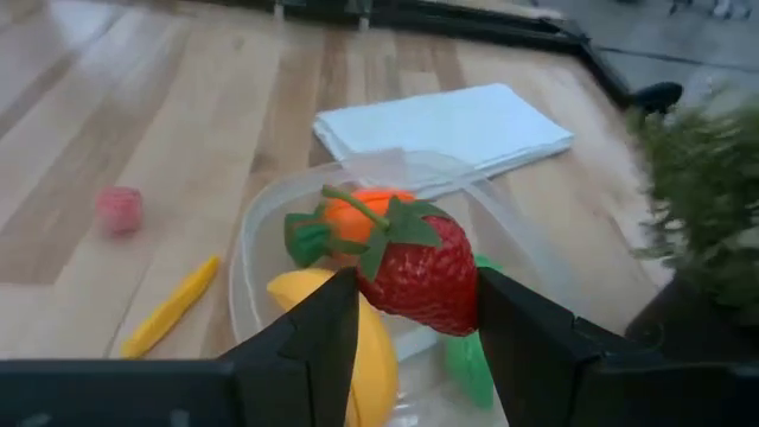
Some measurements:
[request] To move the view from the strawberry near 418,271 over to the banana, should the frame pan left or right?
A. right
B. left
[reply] B. left
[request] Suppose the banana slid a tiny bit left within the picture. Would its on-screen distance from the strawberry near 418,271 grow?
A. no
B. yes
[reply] B. yes
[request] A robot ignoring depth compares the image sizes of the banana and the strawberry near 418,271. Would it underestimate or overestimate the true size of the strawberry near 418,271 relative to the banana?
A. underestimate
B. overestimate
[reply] B. overestimate
